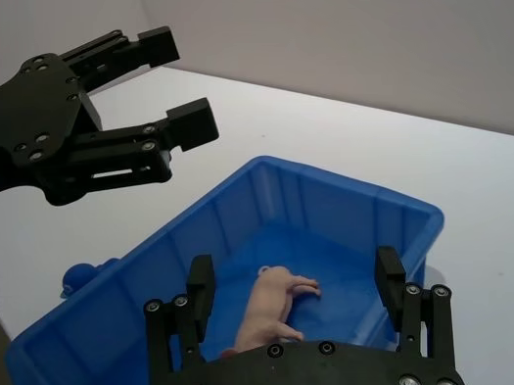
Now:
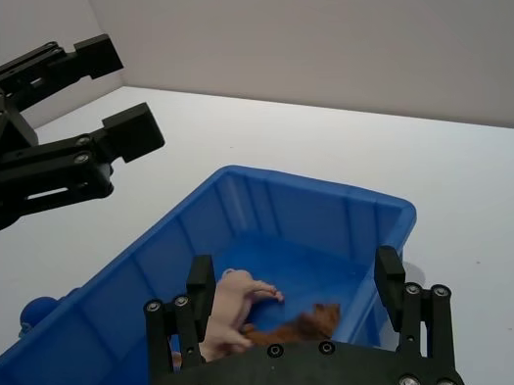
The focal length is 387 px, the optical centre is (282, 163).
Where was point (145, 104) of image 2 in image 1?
[205, 99]
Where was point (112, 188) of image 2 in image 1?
[170, 174]
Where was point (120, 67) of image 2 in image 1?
[177, 58]
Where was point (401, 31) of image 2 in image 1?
[445, 35]
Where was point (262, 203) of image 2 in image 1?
[293, 195]
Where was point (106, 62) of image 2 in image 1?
[164, 53]
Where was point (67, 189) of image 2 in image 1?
[130, 171]
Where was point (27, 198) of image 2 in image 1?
[94, 176]
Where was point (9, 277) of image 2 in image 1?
[51, 242]
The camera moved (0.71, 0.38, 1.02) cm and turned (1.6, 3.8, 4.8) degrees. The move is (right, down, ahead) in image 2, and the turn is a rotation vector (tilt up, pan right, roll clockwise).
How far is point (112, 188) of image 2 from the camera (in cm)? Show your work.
Same point in image 1: (170, 174)
Lens distortion: small
Without the rotation = (170, 174) rotated by (-1.6, -3.8, -4.8) degrees = (143, 196)
Shift in x = 143 - 112 = 31 px
Pixels from centre = 143 - 282 = -139 px
Depth = (focal length × move right - pixels from centre × move ahead) / shift = (387 × 0.71 - (-139) × 1.02) / 31 = (274.77 - (-141.78)) / 31 = 416.55 / 31 = 13.4 cm
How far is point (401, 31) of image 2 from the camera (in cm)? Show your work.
Same point in image 1: (445, 35)
Lens distortion: small
Without the rotation = (445, 35) rotated by (-1.6, -3.8, -4.8) degrees = (404, 38)
Shift in y = 38 - 31 = 7 px, too small to triangulate
Depth by eye ≈ 46.3 cm
